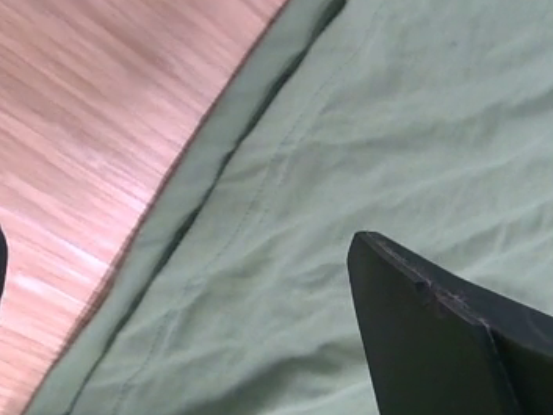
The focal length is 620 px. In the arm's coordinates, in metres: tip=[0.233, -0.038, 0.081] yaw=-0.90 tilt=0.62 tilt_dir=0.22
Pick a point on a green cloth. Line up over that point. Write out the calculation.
Green cloth: at (467, 90)
Spot straight below the gripper: (122, 157)
Offset right in the picture ≈ 0.138 m
Offset up in the picture ≈ 0.017 m
Picture right, in the arm's axes = (cos(yaw), sin(yaw)) = (cos(-0.90), sin(-0.90)) = (0.622, -0.783)
Picture up, in the arm's axes = (-sin(yaw), cos(yaw)) = (0.783, 0.622)
Move = offset right × picture right + offset up × picture up = 0.138 × (0.622, -0.783) + 0.017 × (0.783, 0.622) = (0.099, -0.097) m
Goal = tip + move = (0.233, -0.038) + (0.099, -0.097) = (0.332, -0.135) m
Length of the move = √(0.099² + (-0.097)²) = 0.139 m
Lined up already (within 0.02 m)? 0.139 ≥ 0.02, so no
